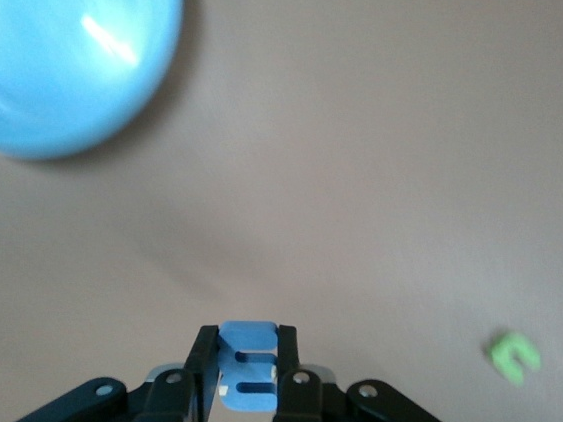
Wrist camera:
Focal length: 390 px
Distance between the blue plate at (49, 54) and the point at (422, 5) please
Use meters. 0.250 m.
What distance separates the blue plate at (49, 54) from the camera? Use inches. 10.2 in.
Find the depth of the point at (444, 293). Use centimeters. 25.2 cm.
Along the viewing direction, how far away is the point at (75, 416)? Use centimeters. 9.6 cm.
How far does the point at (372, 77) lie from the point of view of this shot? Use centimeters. 25.4 cm.
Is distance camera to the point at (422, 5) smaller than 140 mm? No.
